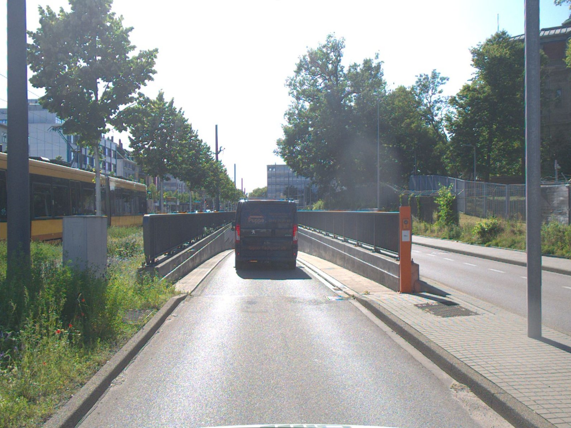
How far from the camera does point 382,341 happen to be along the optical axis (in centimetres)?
735

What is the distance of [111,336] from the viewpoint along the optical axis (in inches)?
266

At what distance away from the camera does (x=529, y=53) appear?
21.9ft

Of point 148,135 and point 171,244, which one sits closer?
point 171,244

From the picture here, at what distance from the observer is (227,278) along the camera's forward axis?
1540 centimetres

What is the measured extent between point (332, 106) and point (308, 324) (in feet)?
204

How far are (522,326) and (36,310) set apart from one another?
576cm

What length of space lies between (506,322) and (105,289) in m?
5.07

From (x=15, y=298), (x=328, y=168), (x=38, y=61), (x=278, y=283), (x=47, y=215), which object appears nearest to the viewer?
(x=15, y=298)

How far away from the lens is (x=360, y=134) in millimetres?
64670

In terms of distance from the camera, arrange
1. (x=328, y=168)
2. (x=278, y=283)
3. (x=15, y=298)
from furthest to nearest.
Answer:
(x=328, y=168)
(x=278, y=283)
(x=15, y=298)

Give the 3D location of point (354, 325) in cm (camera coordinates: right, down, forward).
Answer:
(101, 155, 842)

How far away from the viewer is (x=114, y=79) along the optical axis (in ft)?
42.8

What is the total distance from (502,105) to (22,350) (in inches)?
1990

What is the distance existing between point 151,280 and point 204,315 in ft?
4.29

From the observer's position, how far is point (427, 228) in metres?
35.6

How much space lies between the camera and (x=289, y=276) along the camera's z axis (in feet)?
53.1

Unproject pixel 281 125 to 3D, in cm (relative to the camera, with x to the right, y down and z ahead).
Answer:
(-62, -1163, 7954)

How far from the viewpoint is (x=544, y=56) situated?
21.9 feet

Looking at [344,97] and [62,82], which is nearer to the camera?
[62,82]

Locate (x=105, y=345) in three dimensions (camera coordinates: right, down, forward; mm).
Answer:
(-2006, 1394, 6389)

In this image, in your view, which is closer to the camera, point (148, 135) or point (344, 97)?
point (148, 135)

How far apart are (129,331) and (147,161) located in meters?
16.1
